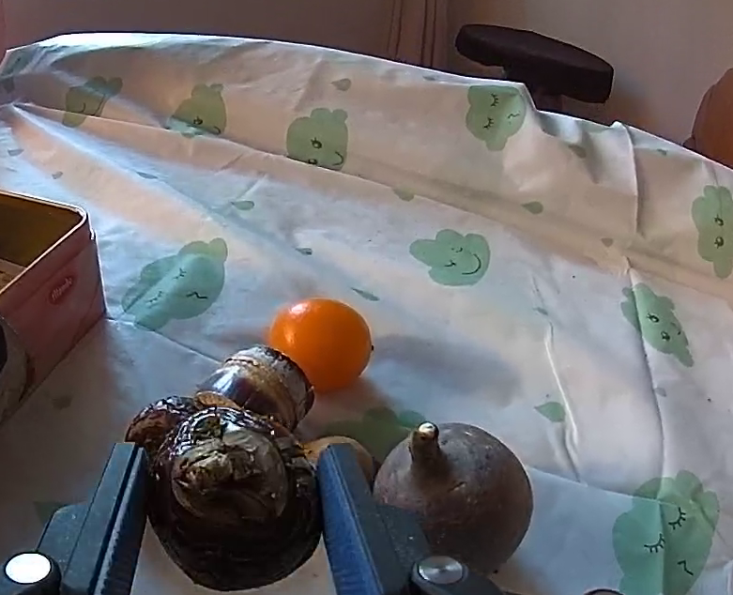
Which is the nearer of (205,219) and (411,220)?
(205,219)

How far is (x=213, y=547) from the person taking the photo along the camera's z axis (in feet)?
0.33

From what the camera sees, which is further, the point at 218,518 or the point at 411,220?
the point at 411,220

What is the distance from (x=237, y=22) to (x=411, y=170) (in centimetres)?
143.5

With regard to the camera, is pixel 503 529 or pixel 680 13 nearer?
pixel 503 529

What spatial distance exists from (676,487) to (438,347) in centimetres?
12.2

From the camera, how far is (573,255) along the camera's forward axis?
0.34 m

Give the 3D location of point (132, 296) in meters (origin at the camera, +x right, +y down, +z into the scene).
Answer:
(-0.107, -0.001, 0.249)

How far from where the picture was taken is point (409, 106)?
382 millimetres

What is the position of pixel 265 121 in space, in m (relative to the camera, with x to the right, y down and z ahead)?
(-0.067, -0.123, 0.386)

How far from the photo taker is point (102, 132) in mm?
372

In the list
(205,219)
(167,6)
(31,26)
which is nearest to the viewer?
(205,219)

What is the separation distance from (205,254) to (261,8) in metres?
1.59

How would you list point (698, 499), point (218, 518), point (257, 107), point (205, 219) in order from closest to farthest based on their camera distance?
point (218, 518), point (698, 499), point (205, 219), point (257, 107)

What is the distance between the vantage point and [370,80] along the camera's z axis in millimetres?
392

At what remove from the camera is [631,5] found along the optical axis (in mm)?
1936

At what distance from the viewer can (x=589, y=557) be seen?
0.581 feet

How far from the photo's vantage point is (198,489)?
10.2 cm

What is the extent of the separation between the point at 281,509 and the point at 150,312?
0.520ft

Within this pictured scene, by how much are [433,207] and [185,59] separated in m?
0.23

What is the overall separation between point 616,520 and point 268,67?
1.201 ft

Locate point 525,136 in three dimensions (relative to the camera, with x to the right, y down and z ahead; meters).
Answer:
(0.110, -0.105, 0.367)

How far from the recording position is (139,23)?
1.26 metres
